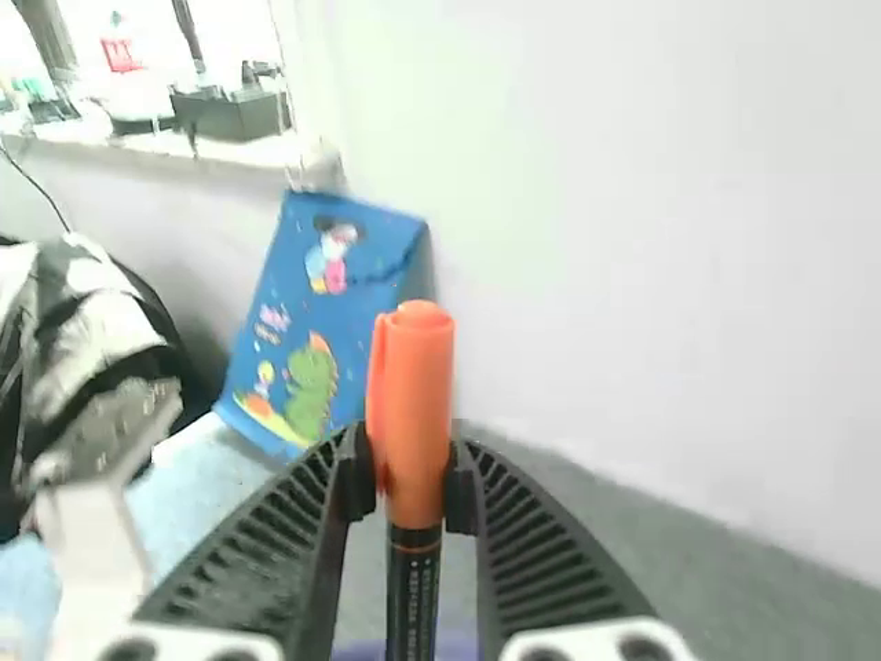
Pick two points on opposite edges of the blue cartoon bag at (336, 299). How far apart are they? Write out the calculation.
Physical size ≈ 26.5 cm
Edges: (283, 459), (368, 206)
Size in the image = √((368 - 283)² + (459 - 206)²) = 267 px
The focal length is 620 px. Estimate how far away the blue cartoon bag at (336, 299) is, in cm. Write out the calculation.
Depth = focal length × physical size / size in the image = 620 × 26.5 / 267 = 61.5 cm
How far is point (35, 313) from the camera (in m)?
0.725
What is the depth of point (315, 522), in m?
0.097
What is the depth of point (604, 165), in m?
0.455
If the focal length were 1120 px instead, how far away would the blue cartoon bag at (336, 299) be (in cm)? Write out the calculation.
Depth = focal length × physical size / size in the image = 1120 × 26.5 / 267 = 111.2 cm
